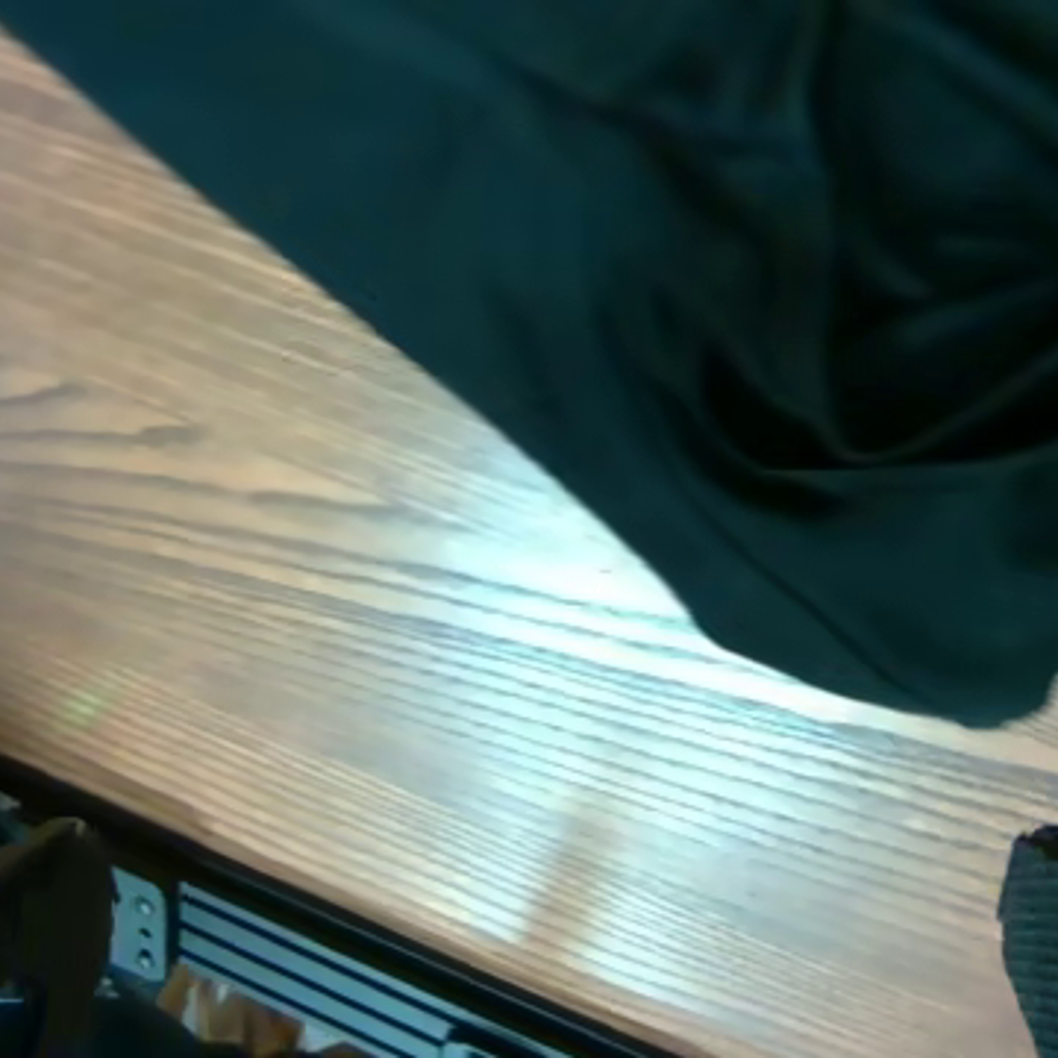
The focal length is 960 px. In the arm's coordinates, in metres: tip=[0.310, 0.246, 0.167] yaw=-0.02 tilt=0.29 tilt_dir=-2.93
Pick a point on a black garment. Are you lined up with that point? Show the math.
Black garment: at (965, 298)
Going straight down, the gripper lands at: (752, 352)
Error right in the image ≈ 0.048 m
Error up in the image ≈ 0.018 m
Image right, in the arm's axes = (cos(yaw), sin(yaw)) = (cos(-0.02), sin(-0.02)) = (1.000, -0.020)
Image up, in the arm's axes = (-sin(yaw), cos(yaw)) = (0.020, 1.000)
Move = error right * image right + error up * image up = 0.048 * (1.000, -0.020) + 0.018 * (0.020, 1.000) = (0.048, 0.017) m
Goal = tip + move = (0.310, 0.246) + (0.048, 0.017) = (0.358, 0.263) m
Length of the move = sqrt(0.048^2 + 0.017^2) = 0.051 m
Lined up (within 0.02 m)? 0.051 >= 0.02, so no
